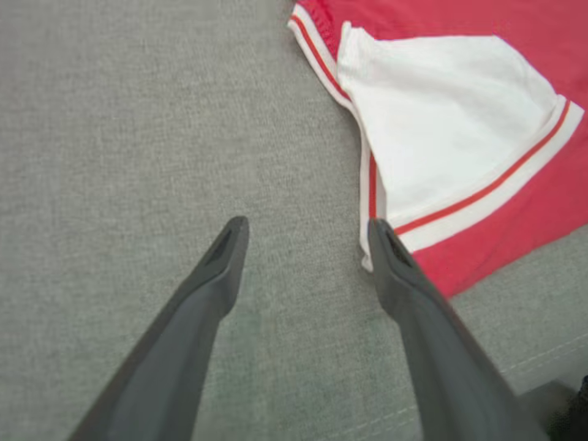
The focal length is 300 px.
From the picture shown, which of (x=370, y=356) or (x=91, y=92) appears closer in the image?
(x=370, y=356)

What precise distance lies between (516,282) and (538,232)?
3.3 centimetres

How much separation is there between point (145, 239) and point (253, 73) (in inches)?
4.36

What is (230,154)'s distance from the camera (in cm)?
15.3

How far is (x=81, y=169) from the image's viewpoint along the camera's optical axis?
141mm

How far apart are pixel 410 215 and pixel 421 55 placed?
103mm

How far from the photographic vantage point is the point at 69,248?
5.10 inches

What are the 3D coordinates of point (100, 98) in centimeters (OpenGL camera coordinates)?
(-10.4, 6.5, -15.6)

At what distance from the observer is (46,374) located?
0.116 metres

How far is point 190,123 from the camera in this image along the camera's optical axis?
15.6cm

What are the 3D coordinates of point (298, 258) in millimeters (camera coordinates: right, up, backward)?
(2, -18, -142)

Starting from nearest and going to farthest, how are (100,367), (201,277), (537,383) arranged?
(201,277) → (100,367) → (537,383)

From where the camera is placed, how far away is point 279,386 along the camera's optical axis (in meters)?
0.127

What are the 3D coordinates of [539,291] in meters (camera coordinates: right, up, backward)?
(0.131, -0.038, -0.156)

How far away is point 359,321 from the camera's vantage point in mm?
138

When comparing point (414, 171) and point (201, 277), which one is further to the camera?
point (414, 171)

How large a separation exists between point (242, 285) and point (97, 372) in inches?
2.61

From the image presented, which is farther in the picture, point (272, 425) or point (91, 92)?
point (91, 92)

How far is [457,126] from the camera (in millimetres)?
167

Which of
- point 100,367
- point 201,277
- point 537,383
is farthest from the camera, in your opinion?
point 537,383

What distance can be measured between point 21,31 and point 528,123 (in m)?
0.311

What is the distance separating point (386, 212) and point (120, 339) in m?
0.130

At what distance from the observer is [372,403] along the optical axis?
0.132 m
